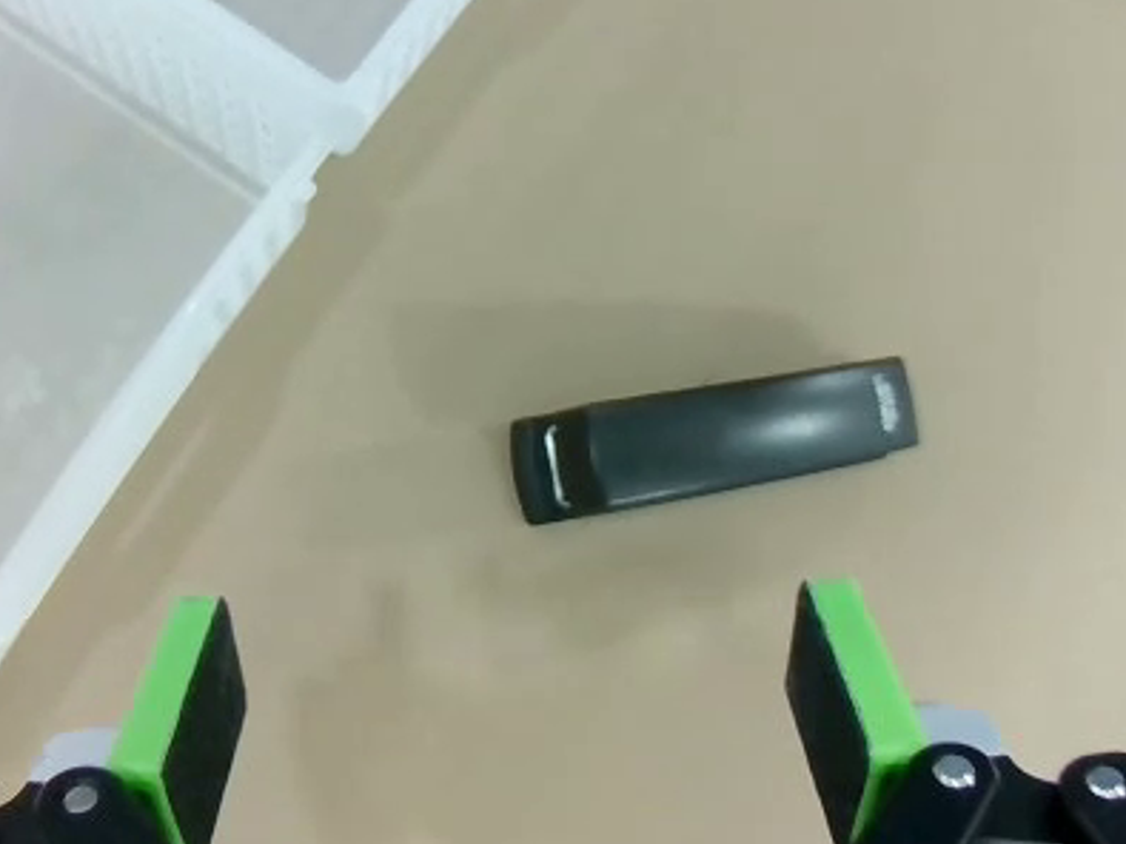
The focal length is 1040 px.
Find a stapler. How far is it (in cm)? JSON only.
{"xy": [711, 440], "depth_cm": 26.6}
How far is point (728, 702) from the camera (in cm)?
30.5
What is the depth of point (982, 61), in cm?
35.9
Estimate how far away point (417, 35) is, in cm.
27.0
